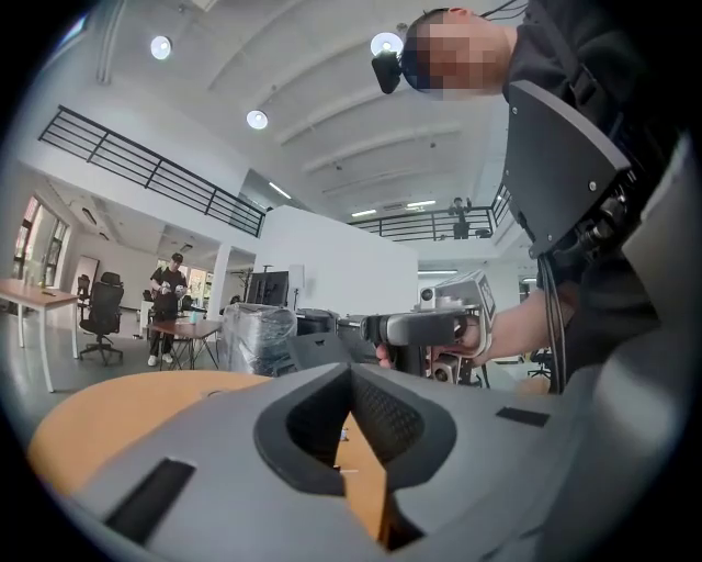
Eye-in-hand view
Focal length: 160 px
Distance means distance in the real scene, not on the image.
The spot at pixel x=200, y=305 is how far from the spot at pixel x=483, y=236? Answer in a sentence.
A string stretched from the spot at pixel x=483, y=236 to the spot at pixel x=200, y=305 would measure 42.6 ft.
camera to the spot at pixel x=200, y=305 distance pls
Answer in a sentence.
The spot at pixel x=200, y=305 lies at roughly 23.9 ft from the camera.
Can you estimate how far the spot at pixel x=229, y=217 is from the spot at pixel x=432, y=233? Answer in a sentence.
The estimated distance from the spot at pixel x=229, y=217 to the spot at pixel x=432, y=233 is 20.7 ft.
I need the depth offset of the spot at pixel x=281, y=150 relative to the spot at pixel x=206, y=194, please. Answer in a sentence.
The camera's distance to the spot at pixel x=281, y=150 is greater than its distance to the spot at pixel x=206, y=194 by 6.4 ft.
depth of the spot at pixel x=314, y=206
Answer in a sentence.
The spot at pixel x=314, y=206 has a depth from the camera of 25.4 ft.
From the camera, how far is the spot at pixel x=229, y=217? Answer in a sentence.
The depth at the spot at pixel x=229, y=217 is 14.0 ft.
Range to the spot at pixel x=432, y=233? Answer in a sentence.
Along the camera's viewing axis, the spot at pixel x=432, y=233 is 15.7 ft out.
